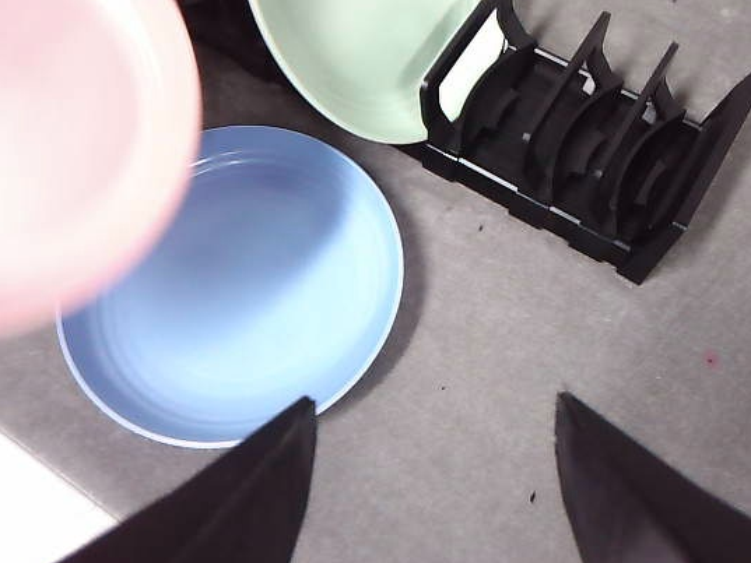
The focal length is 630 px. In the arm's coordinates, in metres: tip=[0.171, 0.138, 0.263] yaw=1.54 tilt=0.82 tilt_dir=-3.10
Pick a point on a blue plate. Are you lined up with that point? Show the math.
Blue plate: at (241, 295)
Spot straight below the gripper: (459, 513)
Gap right in the picture ≈ -0.132 m
Gap up in the picture ≈ 0.121 m
Picture right, in the arm's axes = (cos(yaw), sin(yaw)) = (cos(1.54), sin(1.54)) = (0.031, 1.000)
Picture up, in the arm's axes = (-sin(yaw), cos(yaw)) = (-1.000, 0.031)
Move = gap right × picture right + gap up × picture up = -0.132 × (0.031, 1.000) + 0.121 × (-1.000, 0.031) = (-0.125, -0.128) m
Target = tip + move = (0.171, 0.138) + (-0.125, -0.128) = (0.046, 0.010) m
Distance to move = √((-0.125)² + (-0.128)²) = 0.179 m
Lined up (within 0.02 m)? 0.179 ≥ 0.02, so no
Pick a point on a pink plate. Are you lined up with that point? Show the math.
Pink plate: at (65, 127)
Spot straight below the gripper: (459, 513)
Gap right in the picture ≈ -0.170 m
Gap up in the picture ≈ 0.147 m
Picture right, in the arm's axes = (cos(yaw), sin(yaw)) = (cos(1.54), sin(1.54)) = (0.031, 1.000)
Picture up, in the arm's axes = (-sin(yaw), cos(yaw)) = (-1.000, 0.031)
Move = gap right × picture right + gap up × picture up = -0.170 × (0.031, 1.000) + 0.147 × (-1.000, 0.031) = (-0.152, -0.165) m
Target = tip + move = (0.171, 0.138) + (-0.152, -0.165) = (0.019, -0.027) m
Distance to move = √((-0.152)² + (-0.165)²) = 0.224 m
Lined up (within 0.02 m)? 0.224 ≥ 0.02, so no
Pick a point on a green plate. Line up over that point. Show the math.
Green plate: at (367, 23)
Spot straight below the gripper: (459, 513)
Gap right in the picture ≈ -0.054 m
Gap up in the picture ≈ 0.275 m
Picture right, in the arm's axes = (cos(yaw), sin(yaw)) = (cos(1.54), sin(1.54)) = (0.031, 1.000)
Picture up, in the arm's axes = (-sin(yaw), cos(yaw)) = (-1.000, 0.031)
Move = gap right × picture right + gap up × picture up = -0.054 × (0.031, 1.000) + 0.275 × (-1.000, 0.031) = (-0.277, -0.045) m
Target = tip + move = (0.171, 0.138) + (-0.277, -0.045) = (-0.106, 0.093) m
Distance to move = √((-0.277)² + (-0.045)²) = 0.281 m
Lined up to begin with (within 0.02 m)? 0.281 ≥ 0.02, so no
